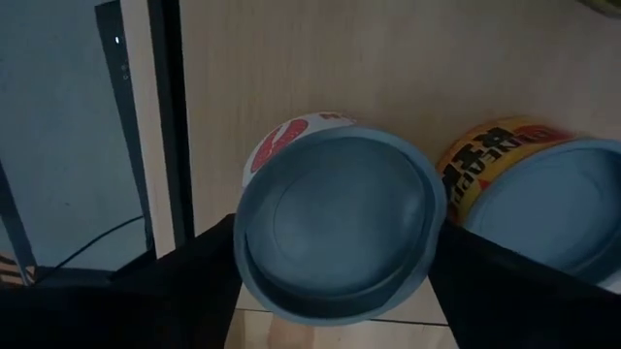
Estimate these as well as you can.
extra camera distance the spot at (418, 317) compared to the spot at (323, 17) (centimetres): 6
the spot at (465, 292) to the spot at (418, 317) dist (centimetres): 9
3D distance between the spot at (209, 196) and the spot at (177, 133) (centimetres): 3
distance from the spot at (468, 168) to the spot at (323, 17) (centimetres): 7
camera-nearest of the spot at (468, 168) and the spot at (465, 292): spot at (465, 292)
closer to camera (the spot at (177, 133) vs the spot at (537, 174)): spot at (537, 174)
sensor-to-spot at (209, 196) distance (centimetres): 13
